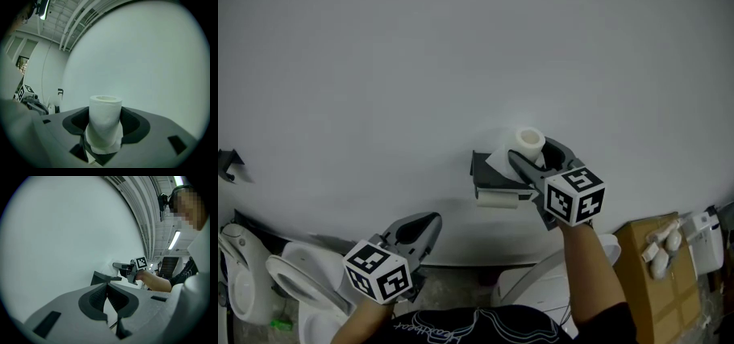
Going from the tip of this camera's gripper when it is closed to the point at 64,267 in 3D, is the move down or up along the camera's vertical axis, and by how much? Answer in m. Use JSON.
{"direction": "up", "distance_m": 0.021}

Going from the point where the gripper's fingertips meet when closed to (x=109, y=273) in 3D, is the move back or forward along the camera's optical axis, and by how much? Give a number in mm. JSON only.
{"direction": "forward", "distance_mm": 167}

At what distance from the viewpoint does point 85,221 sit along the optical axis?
218 millimetres

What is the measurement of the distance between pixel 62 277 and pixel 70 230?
20.7cm

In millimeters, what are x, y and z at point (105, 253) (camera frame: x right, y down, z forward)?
(-2, -41, 324)

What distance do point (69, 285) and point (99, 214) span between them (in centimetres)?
45.1

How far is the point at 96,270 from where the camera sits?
0.280 meters

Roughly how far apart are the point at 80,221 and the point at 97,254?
0.199 metres

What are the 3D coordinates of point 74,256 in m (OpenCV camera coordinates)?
(-0.138, -0.013, 0.196)

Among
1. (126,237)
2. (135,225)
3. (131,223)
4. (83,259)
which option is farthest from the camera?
(135,225)

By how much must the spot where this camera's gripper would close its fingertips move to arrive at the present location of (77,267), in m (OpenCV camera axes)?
(-0.135, -0.017, 0.099)

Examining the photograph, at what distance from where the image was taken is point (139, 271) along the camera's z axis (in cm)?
23.2

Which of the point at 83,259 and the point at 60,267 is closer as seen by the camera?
the point at 60,267

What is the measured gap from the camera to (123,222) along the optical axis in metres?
0.513

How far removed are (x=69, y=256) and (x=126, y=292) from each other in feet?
0.745

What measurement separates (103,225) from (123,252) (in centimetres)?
32.4

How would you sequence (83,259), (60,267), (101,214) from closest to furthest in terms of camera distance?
(60,267), (83,259), (101,214)

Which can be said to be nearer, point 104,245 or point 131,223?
point 104,245

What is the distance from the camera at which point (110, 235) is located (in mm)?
353

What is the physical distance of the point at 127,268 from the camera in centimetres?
24.7

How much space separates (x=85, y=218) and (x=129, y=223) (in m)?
0.787

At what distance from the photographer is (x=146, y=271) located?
0.714 ft

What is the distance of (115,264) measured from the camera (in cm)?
26.7

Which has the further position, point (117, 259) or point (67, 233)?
point (117, 259)

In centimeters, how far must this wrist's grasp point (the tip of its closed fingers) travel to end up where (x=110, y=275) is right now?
16.9

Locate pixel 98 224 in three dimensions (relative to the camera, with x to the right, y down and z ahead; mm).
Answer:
(-45, -220, 273)

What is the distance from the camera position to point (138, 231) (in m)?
1.259
